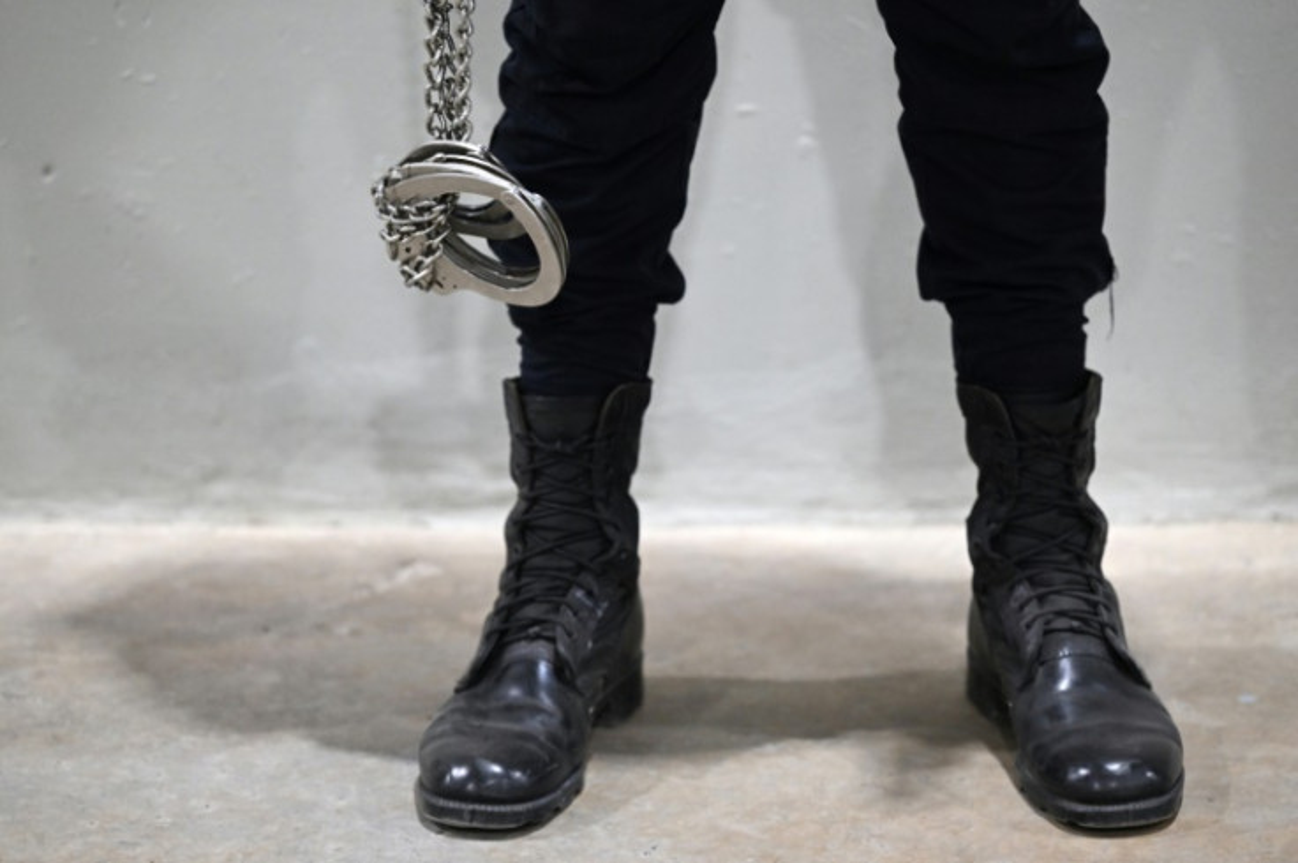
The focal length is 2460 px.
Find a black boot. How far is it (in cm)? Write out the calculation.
Position in the image: (1059, 622)
Edges: (992, 392), (1108, 826)
Span in the image = sqrt((1108 - 992)**2 + (826 - 392)**2) = 449 px
Actual span ~ 30.4 cm
Depth = focal length * actual span / span in the image = 2460 * 30.4 / 449 = 166.6 cm
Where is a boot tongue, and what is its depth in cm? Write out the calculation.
Position in the image: (1053, 525)
Edges: (1041, 401), (1067, 653)
Span in the image = sqrt((1067 - 1041)**2 + (653 - 401)**2) = 253 px
Actual span ~ 17.4 cm
Depth = focal length * actual span / span in the image = 2460 * 17.4 / 253 = 169.2 cm
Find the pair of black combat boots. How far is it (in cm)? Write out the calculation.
Position in the image: (602, 623)
Edges: (485, 623), (1120, 618)
Span in the image = sqrt((1120 - 485)**2 + (623 - 618)**2) = 635 px
Actual span ~ 43.2 cm
Depth = focal length * actual span / span in the image = 2460 * 43.2 / 635 = 167.4 cm
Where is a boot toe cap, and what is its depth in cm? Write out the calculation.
Position in the image: (1110, 770)
Edges: (1029, 772), (1180, 766)
Span in the image = sqrt((1180 - 1029)**2 + (772 - 766)**2) = 151 px
Actual span ~ 9.6 cm
Depth = focal length * actual span / span in the image = 2460 * 9.6 / 151 = 156.4 cm
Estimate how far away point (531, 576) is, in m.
1.697
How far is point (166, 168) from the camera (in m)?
2.263
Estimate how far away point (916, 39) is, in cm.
160.4
